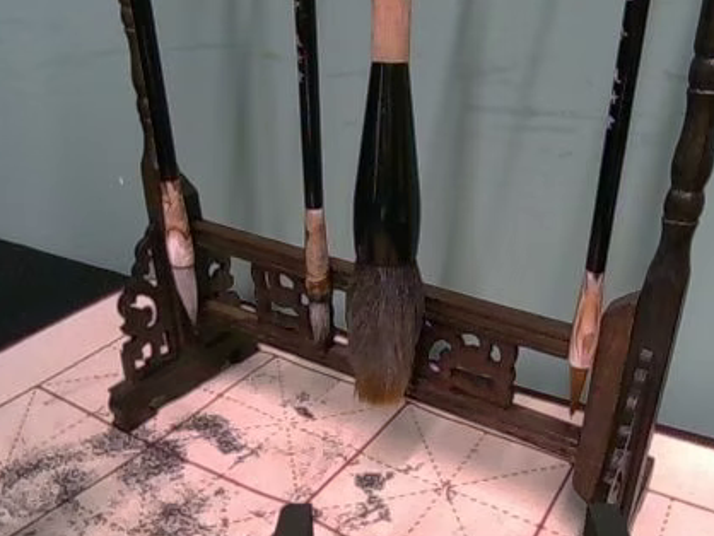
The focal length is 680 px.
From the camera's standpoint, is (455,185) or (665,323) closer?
(665,323)

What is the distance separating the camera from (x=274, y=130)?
0.43m

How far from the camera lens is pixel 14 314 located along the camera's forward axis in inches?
19.04

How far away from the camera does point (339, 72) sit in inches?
15.16

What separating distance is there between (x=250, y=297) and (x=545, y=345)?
231 millimetres

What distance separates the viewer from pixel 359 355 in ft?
0.90

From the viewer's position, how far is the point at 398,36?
8.77 inches

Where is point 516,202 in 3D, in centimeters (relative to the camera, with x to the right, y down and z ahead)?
(8.6, -3.5, 36.0)

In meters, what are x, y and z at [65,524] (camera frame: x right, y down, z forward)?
(-0.130, 0.115, 0.305)

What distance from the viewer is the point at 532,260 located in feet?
1.20

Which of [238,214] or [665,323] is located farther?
[238,214]

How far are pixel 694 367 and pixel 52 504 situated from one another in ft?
1.06

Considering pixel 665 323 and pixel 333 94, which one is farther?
pixel 333 94

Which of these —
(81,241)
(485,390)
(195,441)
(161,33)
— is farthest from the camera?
(81,241)

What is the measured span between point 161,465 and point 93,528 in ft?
0.15

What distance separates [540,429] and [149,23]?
9.19 inches

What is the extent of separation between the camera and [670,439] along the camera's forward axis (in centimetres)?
33.4

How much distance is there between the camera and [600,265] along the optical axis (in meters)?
0.22

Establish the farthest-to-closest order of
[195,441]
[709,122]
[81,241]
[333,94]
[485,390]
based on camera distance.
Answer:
[81,241]
[333,94]
[195,441]
[485,390]
[709,122]

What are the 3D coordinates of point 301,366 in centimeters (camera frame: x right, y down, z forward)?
(-3.3, 6.0, 41.4)

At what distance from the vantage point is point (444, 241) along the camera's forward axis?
1.283ft

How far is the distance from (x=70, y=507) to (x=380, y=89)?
0.774 ft

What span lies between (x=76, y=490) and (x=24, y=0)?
352mm
